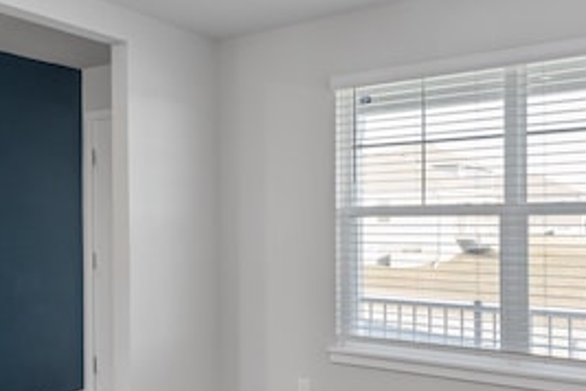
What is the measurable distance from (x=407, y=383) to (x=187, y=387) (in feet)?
4.26

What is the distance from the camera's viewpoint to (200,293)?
408 centimetres

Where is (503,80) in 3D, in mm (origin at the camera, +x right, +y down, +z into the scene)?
(991, -546, 3341)

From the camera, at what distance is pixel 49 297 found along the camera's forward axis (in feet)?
15.2

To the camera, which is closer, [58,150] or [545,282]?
[545,282]

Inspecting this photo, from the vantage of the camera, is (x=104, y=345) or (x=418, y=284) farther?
(x=104, y=345)

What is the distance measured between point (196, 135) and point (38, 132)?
132 centimetres

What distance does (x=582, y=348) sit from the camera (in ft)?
10.2

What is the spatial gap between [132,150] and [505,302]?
2.06 m

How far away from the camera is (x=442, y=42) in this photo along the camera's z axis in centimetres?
349

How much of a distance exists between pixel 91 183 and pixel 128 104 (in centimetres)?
151

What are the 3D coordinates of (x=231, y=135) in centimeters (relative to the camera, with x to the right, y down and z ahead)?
(-40, -38, 420)

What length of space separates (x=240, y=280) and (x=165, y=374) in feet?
2.43

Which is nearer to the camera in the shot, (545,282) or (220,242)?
(545,282)

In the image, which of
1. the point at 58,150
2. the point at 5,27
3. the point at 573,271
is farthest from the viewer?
the point at 58,150

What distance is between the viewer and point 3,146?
14.4 ft

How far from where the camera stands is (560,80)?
3.20 metres

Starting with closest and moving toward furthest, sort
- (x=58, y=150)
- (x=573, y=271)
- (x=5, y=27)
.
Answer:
1. (x=573, y=271)
2. (x=5, y=27)
3. (x=58, y=150)

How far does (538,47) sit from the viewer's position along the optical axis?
3.20 m

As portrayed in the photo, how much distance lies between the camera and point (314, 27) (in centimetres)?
389

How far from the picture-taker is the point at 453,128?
11.4ft

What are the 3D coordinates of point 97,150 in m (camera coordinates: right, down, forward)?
(-1.47, -0.33, 4.90)

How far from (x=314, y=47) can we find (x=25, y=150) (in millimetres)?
2152
